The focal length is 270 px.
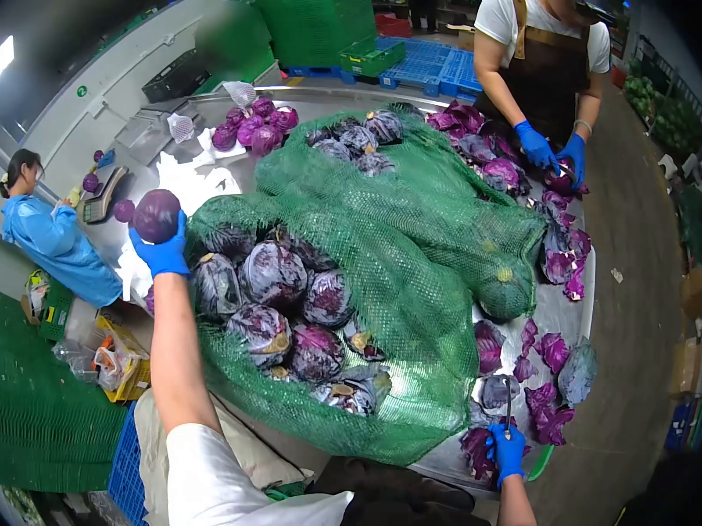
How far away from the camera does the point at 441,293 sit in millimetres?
480

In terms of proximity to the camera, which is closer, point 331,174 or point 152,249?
point 152,249

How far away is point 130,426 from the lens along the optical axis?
1.09 meters

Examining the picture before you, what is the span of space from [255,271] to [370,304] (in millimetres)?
209

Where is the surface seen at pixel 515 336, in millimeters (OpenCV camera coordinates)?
(397, 176, 547)

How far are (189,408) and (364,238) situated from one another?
1.280ft

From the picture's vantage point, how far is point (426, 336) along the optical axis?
48.1 centimetres

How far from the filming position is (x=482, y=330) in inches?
22.04

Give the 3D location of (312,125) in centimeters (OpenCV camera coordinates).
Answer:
(-11.1, -41.7, 74.2)

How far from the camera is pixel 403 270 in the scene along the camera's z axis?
48.4 cm

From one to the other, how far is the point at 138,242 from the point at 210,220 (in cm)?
16.3

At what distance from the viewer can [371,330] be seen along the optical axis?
475 millimetres

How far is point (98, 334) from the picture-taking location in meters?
1.38

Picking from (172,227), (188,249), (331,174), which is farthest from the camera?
(331,174)

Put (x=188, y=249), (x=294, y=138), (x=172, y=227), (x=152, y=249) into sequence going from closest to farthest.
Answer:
(x=152, y=249), (x=172, y=227), (x=188, y=249), (x=294, y=138)

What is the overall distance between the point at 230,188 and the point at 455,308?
0.80 meters

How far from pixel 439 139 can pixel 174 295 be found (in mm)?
815

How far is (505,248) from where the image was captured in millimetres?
518

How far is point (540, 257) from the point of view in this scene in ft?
1.83

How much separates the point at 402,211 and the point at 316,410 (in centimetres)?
41.6

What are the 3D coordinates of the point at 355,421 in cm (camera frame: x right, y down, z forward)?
(1.3, 26.8, 40.2)

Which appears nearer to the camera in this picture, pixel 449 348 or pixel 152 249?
pixel 152 249
